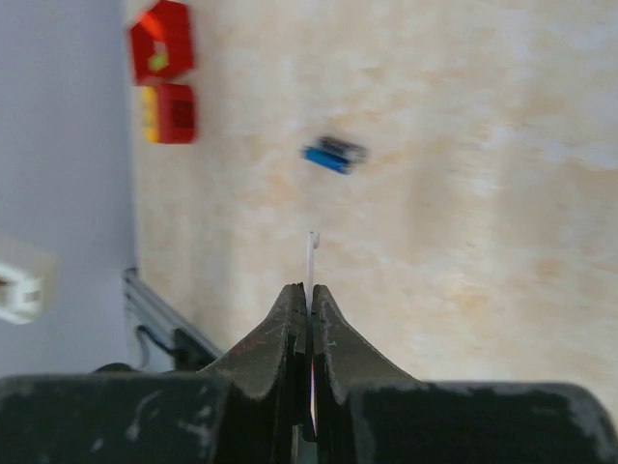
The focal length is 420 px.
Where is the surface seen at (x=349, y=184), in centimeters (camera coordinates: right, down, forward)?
(2.9, -3.4, 29.8)

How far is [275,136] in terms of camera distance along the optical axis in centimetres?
35.5

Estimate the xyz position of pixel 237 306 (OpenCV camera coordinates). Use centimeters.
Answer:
(-7.6, 8.0, 44.6)

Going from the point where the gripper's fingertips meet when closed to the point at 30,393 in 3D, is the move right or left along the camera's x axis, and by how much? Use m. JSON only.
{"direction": "left", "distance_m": 0.022}

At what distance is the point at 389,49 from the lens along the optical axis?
256 millimetres

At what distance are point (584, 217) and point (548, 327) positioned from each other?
58mm

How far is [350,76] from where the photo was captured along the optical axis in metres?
0.28

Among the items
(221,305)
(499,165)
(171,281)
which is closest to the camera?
(499,165)

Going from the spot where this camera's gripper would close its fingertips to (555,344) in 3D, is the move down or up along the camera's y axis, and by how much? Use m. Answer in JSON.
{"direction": "down", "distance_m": 0.035}

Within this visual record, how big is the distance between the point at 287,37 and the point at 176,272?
34.9 cm

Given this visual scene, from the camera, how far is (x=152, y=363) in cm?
67.5

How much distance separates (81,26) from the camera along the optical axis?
0.59 metres

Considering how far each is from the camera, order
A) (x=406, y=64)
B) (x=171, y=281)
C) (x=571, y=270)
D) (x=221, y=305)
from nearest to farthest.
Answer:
(x=571, y=270) < (x=406, y=64) < (x=221, y=305) < (x=171, y=281)

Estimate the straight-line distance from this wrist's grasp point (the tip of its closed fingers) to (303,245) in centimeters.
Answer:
19.7

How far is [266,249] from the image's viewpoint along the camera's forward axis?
0.39 meters

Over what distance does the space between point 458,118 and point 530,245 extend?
0.08 meters

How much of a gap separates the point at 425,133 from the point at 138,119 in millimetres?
467

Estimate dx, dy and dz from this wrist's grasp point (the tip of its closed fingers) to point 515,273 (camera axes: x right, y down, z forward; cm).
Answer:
(10.8, 0.0, 6.7)

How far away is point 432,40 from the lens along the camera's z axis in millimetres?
234

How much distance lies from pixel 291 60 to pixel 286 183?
0.10 m

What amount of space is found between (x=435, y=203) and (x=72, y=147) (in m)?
0.58

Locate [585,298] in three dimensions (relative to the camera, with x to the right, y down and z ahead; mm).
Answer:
(131, 31, 192)

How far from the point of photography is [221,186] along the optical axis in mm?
437

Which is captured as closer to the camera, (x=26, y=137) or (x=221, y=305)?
(x=221, y=305)

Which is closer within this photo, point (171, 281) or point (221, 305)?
point (221, 305)

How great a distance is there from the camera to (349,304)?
1.034 ft

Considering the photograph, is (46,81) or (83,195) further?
(83,195)
